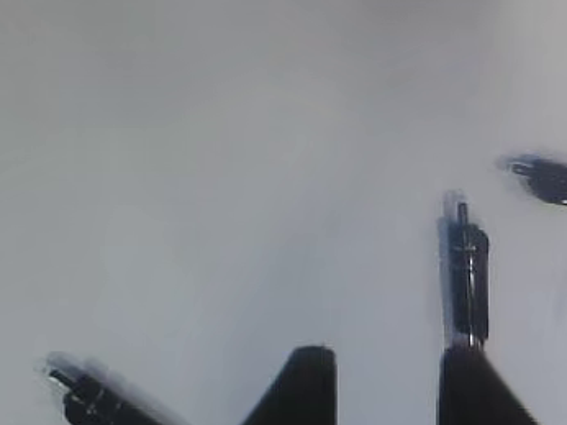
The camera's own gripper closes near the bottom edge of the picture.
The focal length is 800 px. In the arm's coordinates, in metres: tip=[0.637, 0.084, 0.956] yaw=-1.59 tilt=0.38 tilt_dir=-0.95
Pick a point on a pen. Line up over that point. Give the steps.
Pen: at (557, 182)
Spot straight below the gripper: (233, 211)
Offset right in the image ~ 0.128 m
Offset up in the image ~ 0.007 m
Image right, in the arm's axes = (cos(yaw), sin(yaw)) = (cos(-1.59), sin(-1.59)) = (-0.019, -1.000)
Image up, in the arm's axes = (-sin(yaw), cos(yaw)) = (1.000, -0.019)
Move = offset right * image right + offset up * image up = 0.128 * (-0.019, -1.000) + 0.007 * (1.000, -0.019) = (0.005, -0.128) m
Target = tip + move = (0.637, 0.084) + (0.005, -0.128) = (0.642, -0.044) m
Distance to move = sqrt(0.005**2 + (-0.128)**2) = 0.128 m
Lined up before the move (within 0.02 m)? 0.128 >= 0.02, so no
